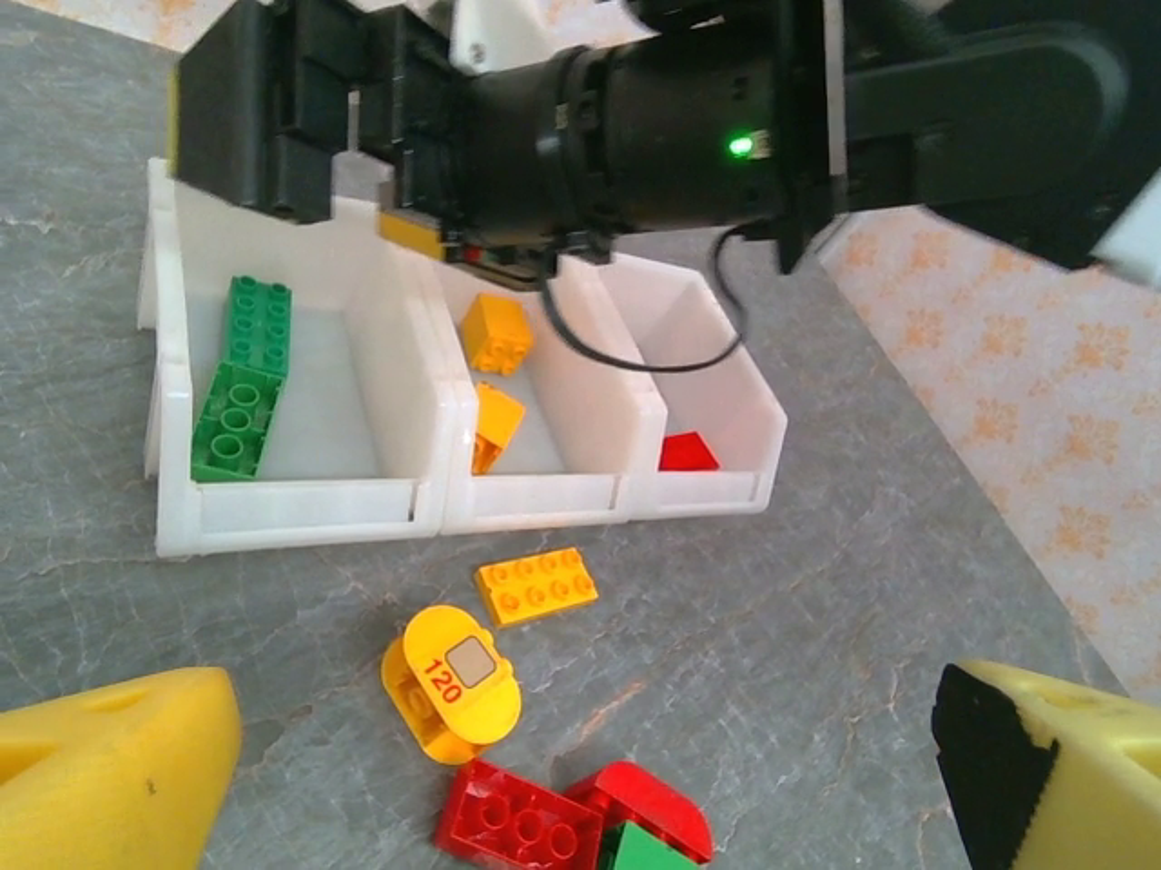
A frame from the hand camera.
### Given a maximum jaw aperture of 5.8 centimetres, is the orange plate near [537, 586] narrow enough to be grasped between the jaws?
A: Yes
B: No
A

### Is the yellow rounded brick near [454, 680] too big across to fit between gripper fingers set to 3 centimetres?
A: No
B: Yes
B

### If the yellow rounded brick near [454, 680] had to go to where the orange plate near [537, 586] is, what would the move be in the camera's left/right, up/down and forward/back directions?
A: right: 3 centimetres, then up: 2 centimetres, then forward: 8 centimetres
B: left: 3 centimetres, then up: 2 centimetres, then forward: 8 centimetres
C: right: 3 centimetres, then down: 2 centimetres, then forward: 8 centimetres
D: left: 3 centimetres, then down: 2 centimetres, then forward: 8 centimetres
A

